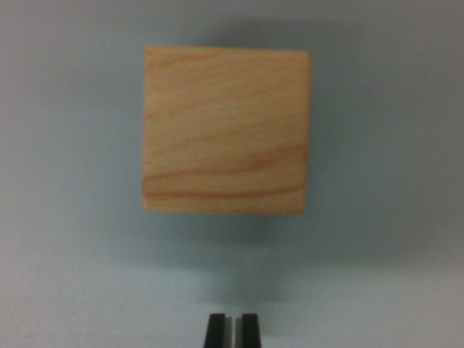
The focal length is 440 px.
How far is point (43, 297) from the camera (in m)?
0.16
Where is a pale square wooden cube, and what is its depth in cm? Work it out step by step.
Pixel: (226, 110)
Edge pixels: (143, 128), (307, 133)
Span in pixels = √((307 - 143)² + (133 - 128)²) = 164 px
Physical span ≈ 4.4 cm
Distance from the camera = focal length · physical span / span in pixels = 440 · 4.4 / 164 = 11.8 cm
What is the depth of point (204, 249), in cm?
16.3
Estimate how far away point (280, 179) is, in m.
0.12
